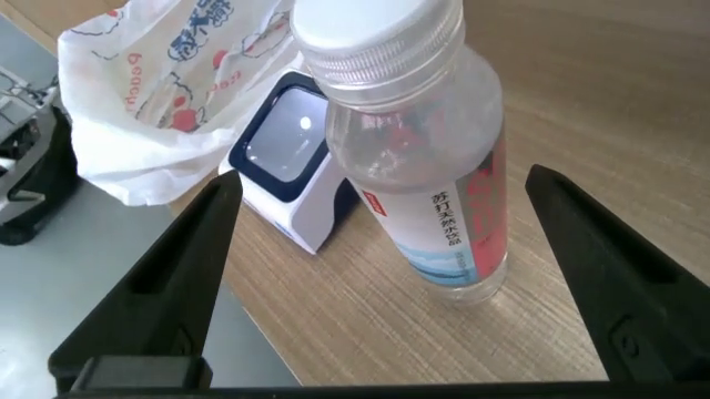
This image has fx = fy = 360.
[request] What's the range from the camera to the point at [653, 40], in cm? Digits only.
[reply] 25.5
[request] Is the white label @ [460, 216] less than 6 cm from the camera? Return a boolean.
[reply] false
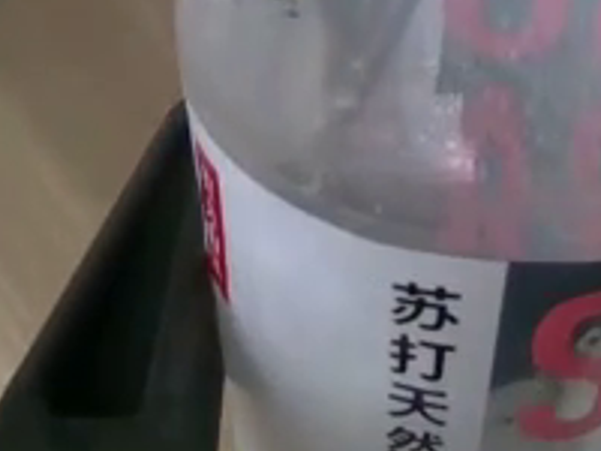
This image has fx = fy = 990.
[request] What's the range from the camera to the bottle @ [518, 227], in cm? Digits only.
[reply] 7.5
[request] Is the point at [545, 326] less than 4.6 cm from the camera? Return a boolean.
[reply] false
